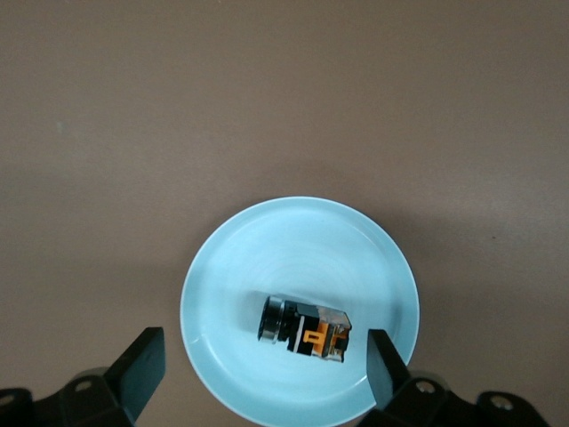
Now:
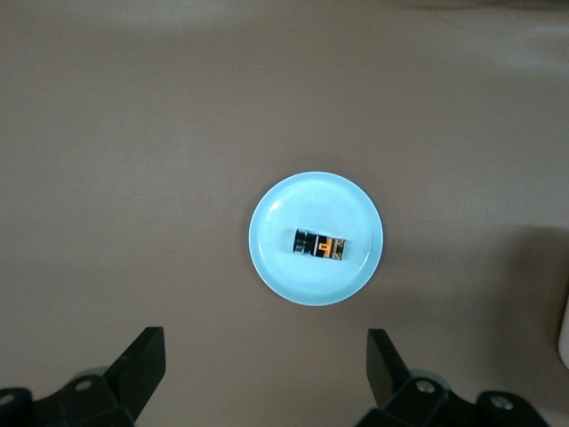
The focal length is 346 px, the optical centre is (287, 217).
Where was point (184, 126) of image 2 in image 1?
[77, 105]
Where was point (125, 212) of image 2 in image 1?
out of view
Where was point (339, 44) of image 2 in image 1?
out of view
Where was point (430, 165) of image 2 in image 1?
[501, 189]
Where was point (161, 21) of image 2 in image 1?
out of view
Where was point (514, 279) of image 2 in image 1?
out of view
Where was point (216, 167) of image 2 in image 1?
[132, 179]
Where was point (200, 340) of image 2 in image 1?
out of view
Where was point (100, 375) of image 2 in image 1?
on the gripper
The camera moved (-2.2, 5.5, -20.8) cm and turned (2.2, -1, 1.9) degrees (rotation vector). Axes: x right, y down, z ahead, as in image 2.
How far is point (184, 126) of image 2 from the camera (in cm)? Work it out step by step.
In image 1: (77, 105)
Lens distortion: small
Corrected for the turn = (77, 105) rotated by (-2.2, 1, -1.9) degrees = (84, 127)
Parallax in x = 84 - 184 = -100 px
Pixels from centre = 84 - 287 = -203 px
Depth = (focal length * move right - pixels from centre * move ahead) / parallax = (346 * (-2.2) - (-203) * (-20.8)) / (-100) = (-761.2 - 4222.4) / (-100) = -4983.6 / (-100) = 49.8 cm
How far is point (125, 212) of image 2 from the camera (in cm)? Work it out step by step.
In image 1: out of view, so can't triangulate
Estimated depth: about 49.7 cm
